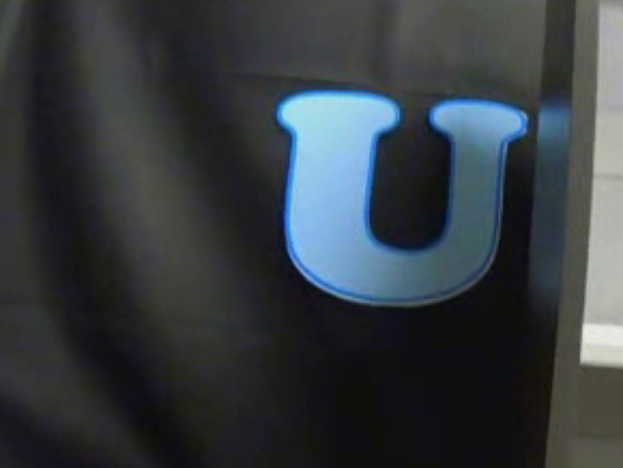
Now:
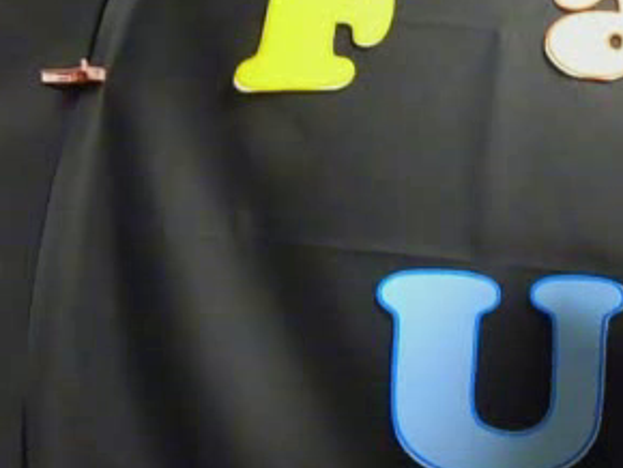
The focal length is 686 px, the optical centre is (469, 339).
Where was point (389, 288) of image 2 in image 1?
[291, 108]
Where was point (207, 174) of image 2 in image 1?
[126, 16]
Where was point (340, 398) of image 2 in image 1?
[237, 216]
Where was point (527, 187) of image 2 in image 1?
[432, 22]
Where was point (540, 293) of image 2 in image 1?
[439, 115]
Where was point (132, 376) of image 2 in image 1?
[36, 206]
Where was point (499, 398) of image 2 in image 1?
[394, 216]
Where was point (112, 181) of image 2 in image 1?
[38, 26]
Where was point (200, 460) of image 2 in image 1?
[95, 287]
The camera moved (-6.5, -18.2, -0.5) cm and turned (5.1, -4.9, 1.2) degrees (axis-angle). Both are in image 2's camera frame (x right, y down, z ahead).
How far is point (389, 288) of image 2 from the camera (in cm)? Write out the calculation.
In image 1: (291, 108)
Lens distortion: too large to triangulate
Depth: about 88.1 cm
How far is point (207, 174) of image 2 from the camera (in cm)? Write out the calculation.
In image 1: (126, 16)
Lens distortion: too large to triangulate
Depth: about 89.2 cm
